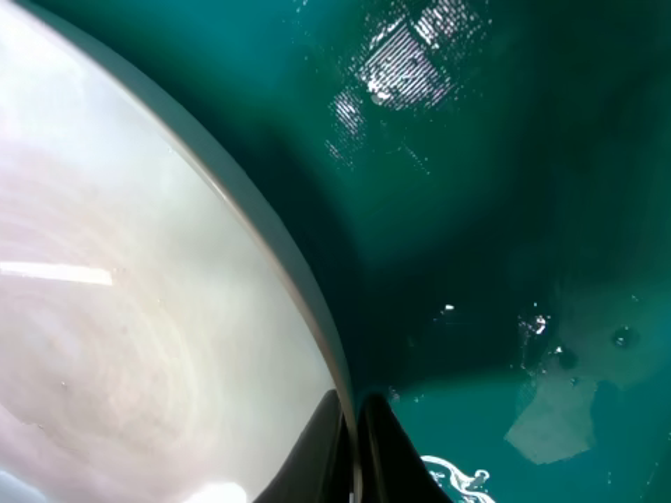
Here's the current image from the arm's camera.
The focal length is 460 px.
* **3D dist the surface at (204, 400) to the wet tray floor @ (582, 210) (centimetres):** 9.3
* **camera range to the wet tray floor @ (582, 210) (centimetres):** 7.1
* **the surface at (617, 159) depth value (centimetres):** 6.6
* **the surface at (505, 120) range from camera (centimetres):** 6.8
